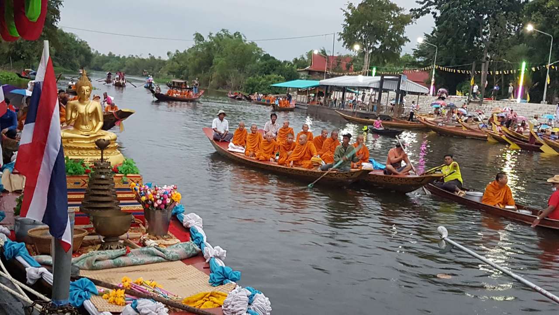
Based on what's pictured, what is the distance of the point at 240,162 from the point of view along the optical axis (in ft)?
51.8

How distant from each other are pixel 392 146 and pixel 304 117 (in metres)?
15.7

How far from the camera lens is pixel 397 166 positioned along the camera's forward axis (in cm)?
1380

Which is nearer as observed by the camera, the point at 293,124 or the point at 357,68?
the point at 293,124

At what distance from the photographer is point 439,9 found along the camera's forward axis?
47031 millimetres

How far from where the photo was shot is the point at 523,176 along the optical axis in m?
19.1

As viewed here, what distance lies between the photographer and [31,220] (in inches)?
237

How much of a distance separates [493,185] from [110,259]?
9530 millimetres

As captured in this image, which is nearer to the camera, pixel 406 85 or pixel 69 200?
pixel 69 200

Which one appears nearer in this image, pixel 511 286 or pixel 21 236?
pixel 21 236

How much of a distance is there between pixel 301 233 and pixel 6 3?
6669 millimetres

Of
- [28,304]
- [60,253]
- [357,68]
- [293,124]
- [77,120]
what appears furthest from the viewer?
[357,68]

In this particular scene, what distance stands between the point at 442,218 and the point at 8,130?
9454mm

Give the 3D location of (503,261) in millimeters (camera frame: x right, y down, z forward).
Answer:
(3906, 1814, 9180)

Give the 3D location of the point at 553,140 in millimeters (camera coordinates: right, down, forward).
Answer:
(14226, -894, 27312)

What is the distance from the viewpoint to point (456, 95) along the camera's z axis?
4641 cm

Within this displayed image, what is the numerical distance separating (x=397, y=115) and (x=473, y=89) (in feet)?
38.6

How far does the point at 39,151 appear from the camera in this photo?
11.2ft

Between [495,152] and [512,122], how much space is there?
27.0ft

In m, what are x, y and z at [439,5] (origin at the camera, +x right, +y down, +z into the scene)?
(14.49, -13.70, 47.56)

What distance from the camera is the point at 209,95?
63438 mm

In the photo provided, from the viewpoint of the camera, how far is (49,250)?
19.1ft

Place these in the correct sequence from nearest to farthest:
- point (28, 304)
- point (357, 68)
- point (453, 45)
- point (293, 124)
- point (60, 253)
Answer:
point (60, 253) → point (28, 304) → point (293, 124) → point (453, 45) → point (357, 68)
